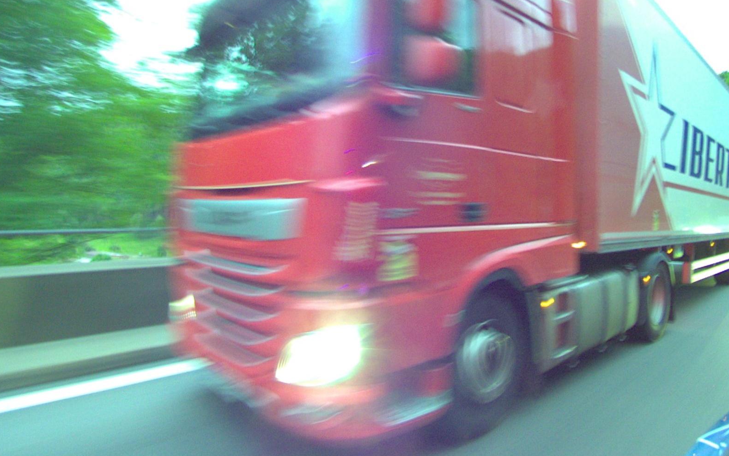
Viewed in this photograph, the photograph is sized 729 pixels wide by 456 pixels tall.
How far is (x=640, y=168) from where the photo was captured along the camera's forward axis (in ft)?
16.6

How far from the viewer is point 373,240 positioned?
8.72 feet

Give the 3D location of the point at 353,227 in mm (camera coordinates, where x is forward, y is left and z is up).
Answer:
(2765, 69, 3)

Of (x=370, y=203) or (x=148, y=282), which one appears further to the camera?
(x=148, y=282)

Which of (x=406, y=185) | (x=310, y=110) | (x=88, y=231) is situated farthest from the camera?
(x=88, y=231)

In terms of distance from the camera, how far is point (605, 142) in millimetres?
4363

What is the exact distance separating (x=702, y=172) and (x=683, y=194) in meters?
1.31

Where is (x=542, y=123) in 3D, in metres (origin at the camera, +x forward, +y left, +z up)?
(3.60, -1.38, 0.78)

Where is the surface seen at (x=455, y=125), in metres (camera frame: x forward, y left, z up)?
(2.84, -0.56, 0.61)

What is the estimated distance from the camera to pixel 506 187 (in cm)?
324

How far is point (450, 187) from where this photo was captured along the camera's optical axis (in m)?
2.84

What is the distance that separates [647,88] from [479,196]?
348 centimetres

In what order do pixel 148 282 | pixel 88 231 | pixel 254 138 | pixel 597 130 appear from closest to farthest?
pixel 254 138
pixel 597 130
pixel 88 231
pixel 148 282

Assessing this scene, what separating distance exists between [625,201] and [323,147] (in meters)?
3.43

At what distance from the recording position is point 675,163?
19.8 ft

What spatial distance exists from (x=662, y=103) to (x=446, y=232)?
4.32m

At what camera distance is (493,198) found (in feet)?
10.2

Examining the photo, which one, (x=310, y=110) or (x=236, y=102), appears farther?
(x=236, y=102)

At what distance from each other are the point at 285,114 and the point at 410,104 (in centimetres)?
115

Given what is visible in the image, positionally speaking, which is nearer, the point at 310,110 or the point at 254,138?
the point at 310,110

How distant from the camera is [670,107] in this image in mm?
5860

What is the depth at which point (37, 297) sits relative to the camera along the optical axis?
4528 millimetres

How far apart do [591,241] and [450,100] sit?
246cm
